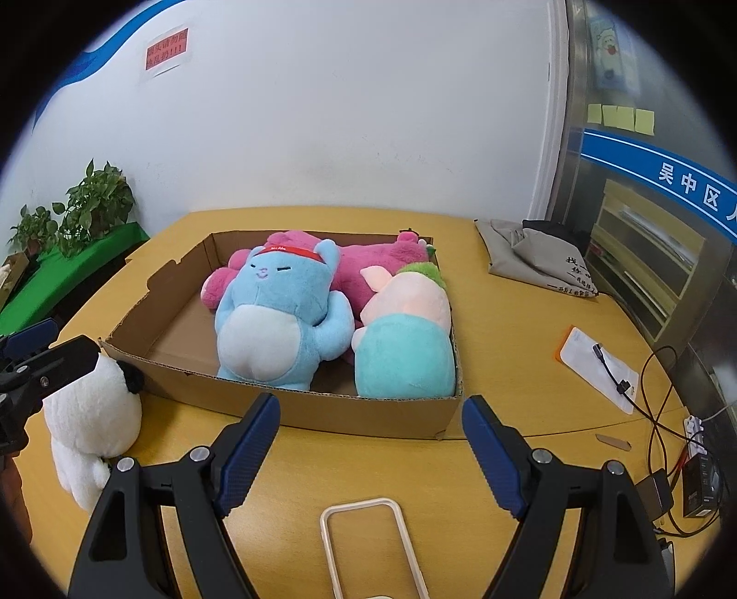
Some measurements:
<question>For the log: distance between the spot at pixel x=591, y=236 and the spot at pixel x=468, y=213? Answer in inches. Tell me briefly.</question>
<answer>17.5 in or so.</answer>
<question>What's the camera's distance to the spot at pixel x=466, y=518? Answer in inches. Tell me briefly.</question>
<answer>About 8.7 in.</answer>
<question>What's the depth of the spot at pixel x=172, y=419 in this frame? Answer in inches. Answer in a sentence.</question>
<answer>Its depth is about 11.0 in.</answer>
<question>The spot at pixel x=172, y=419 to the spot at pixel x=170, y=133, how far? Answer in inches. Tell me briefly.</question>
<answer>roughly 43.0 in</answer>
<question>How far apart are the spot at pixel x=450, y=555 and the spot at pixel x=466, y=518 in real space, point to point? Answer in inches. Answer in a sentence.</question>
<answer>I'd say 1.7 in.</answer>
